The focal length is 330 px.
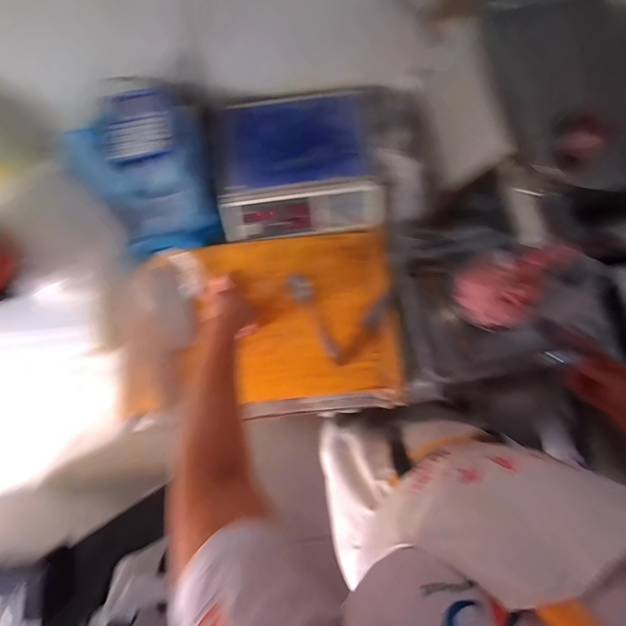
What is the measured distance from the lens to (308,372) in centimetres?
69.2

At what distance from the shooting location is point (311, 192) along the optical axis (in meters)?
0.751

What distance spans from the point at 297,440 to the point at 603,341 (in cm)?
108.5

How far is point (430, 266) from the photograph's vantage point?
0.757 m

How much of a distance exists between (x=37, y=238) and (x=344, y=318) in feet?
2.303

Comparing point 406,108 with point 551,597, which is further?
point 406,108

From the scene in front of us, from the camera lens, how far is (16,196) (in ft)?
2.288

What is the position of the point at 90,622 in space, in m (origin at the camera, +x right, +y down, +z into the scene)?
(-0.523, 0.728, 0.768)

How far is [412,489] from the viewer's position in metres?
0.405

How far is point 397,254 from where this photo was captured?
2.588 ft

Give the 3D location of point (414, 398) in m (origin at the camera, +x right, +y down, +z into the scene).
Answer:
(0.222, 0.188, 0.718)

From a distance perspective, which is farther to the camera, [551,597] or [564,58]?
[564,58]

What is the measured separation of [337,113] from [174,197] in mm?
404

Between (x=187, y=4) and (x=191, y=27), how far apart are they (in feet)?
0.122

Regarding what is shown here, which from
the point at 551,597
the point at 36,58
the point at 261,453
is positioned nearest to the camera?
the point at 551,597

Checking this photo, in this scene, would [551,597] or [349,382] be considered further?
[349,382]

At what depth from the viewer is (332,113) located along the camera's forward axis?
27.80 inches

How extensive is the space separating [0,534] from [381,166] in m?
1.942

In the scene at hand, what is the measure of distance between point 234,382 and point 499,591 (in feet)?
1.100

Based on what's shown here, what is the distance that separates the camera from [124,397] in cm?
73.1

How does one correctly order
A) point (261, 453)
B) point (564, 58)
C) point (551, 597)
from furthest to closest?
point (261, 453) > point (564, 58) > point (551, 597)

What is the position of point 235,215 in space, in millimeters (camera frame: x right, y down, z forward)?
(-178, -224, 752)

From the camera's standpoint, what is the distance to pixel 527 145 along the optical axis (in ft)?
1.708
